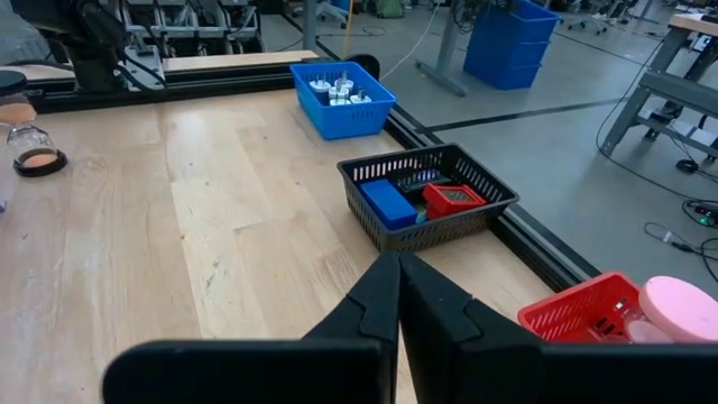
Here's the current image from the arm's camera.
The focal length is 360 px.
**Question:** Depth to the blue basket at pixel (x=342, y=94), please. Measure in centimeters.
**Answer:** 54.7 cm from the camera.

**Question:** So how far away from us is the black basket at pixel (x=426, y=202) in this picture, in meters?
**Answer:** About 0.395 m.

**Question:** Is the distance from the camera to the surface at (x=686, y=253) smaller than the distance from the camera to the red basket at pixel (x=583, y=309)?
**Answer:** no

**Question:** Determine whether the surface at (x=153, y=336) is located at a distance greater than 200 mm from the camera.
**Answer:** yes

